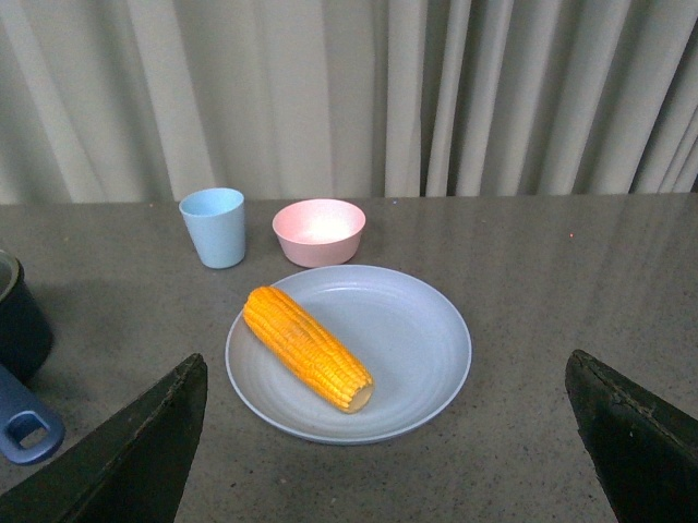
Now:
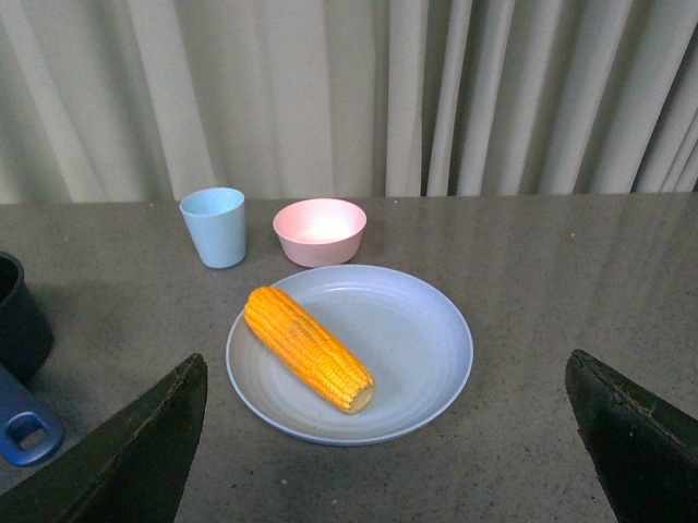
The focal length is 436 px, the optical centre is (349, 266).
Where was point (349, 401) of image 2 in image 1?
[348, 400]
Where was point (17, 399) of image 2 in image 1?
[17, 398]
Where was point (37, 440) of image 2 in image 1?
[37, 439]
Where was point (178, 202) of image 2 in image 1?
[177, 202]
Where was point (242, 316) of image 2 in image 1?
[242, 316]
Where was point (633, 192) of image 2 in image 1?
[631, 192]
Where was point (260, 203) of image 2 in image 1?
[259, 203]
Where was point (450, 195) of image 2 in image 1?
[449, 196]
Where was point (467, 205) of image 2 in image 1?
[466, 205]
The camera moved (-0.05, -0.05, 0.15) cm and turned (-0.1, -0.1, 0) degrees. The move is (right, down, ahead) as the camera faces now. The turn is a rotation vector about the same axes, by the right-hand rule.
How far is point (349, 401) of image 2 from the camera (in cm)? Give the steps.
Match in image 1: (348, 400)
Lens distortion: small
With the camera's turn undone = (348, 400) rotated by (0.1, 0.1, 0) degrees = (349, 399)
Parallax in y = 399 - 401 = -2 px, too small to triangulate
Estimated depth ~ 34.2 cm
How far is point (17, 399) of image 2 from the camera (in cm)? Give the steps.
Match in image 1: (17, 398)
Lens distortion: small
With the camera's turn undone = (17, 398) rotated by (0.1, 0.1, 0) degrees = (18, 397)
Parallax in y = 397 - 399 = -2 px, too small to triangulate
Estimated depth ~ 27.7 cm
